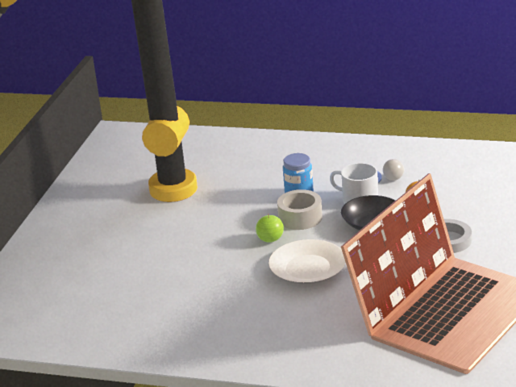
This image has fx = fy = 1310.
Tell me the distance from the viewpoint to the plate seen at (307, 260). 9.6 feet.
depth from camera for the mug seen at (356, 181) 10.1 feet.
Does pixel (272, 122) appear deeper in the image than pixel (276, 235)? Yes.
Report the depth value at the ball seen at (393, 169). 10.4 feet.
